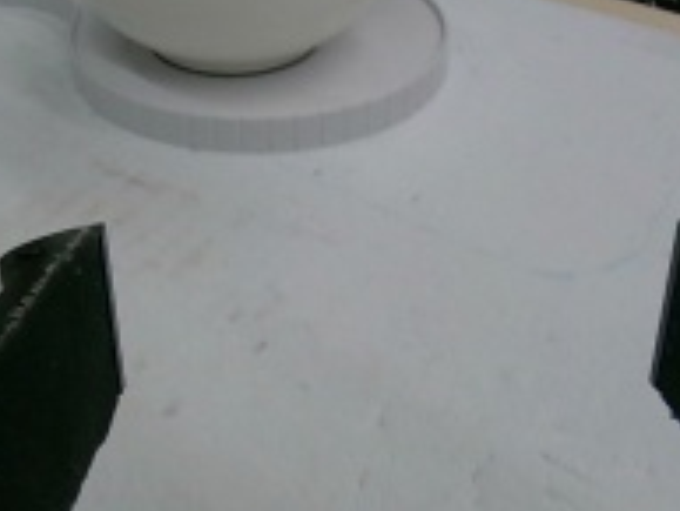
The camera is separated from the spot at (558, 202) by 275mm.
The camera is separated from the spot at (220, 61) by 297mm.
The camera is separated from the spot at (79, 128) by 304mm.
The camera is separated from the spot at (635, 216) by 269mm.
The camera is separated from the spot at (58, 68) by 342mm.
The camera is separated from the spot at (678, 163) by 295mm.
